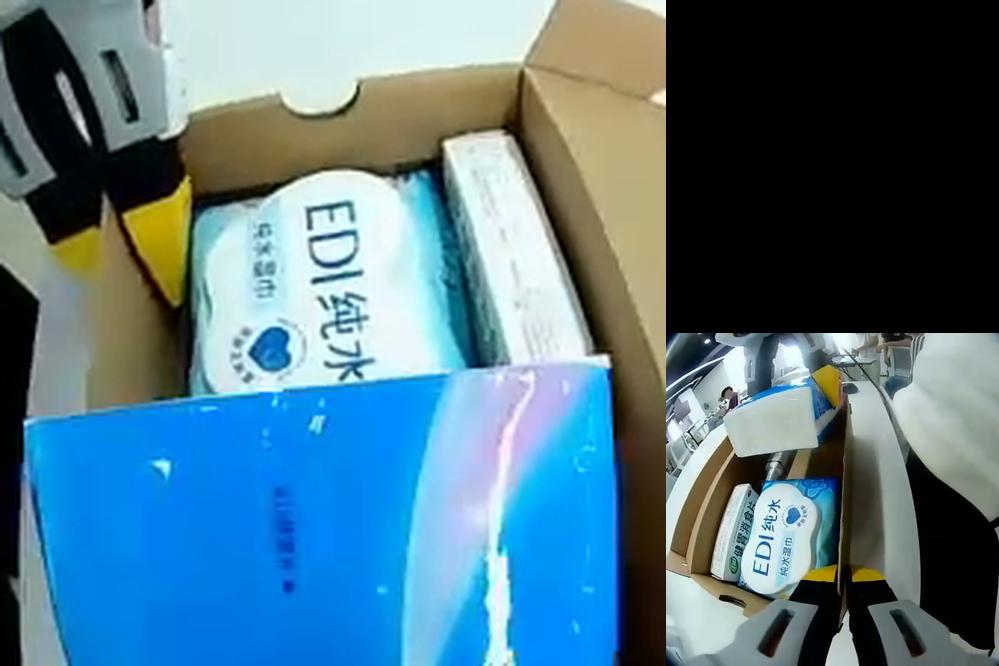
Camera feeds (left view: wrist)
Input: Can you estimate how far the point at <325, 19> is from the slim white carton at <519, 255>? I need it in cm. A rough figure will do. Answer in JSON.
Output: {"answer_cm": 29}
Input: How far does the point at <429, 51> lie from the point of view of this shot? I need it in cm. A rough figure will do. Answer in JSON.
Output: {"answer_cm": 37}
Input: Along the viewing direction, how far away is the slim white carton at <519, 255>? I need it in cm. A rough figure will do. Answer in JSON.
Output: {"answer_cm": 20}
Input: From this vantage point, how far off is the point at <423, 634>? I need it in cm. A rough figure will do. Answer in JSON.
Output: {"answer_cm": 7}
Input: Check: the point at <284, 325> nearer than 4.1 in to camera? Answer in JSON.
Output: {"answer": false}
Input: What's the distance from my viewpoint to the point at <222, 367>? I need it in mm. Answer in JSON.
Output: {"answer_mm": 199}
